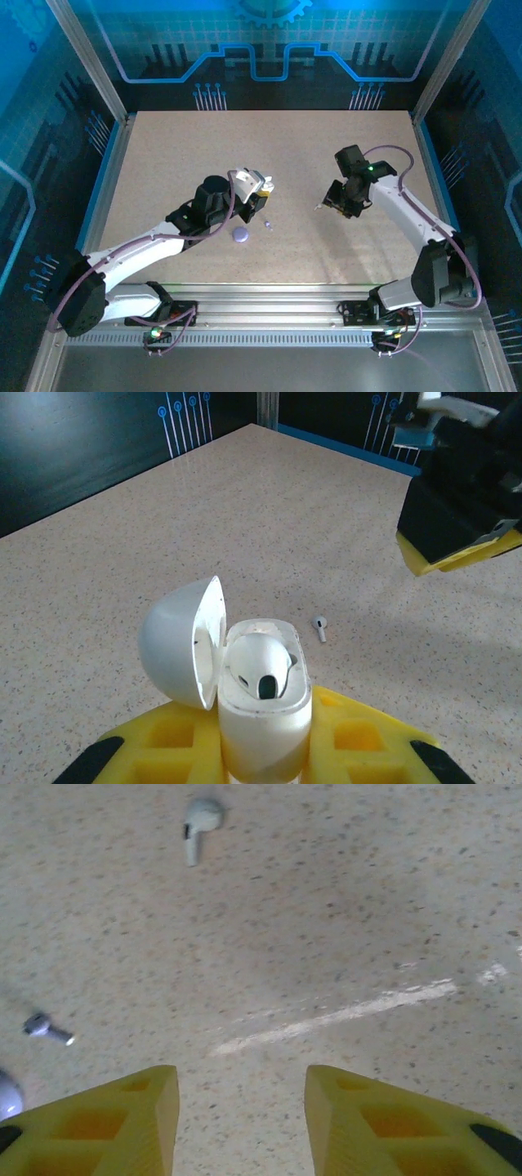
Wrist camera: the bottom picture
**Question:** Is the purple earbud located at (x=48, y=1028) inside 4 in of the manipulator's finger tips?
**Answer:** no

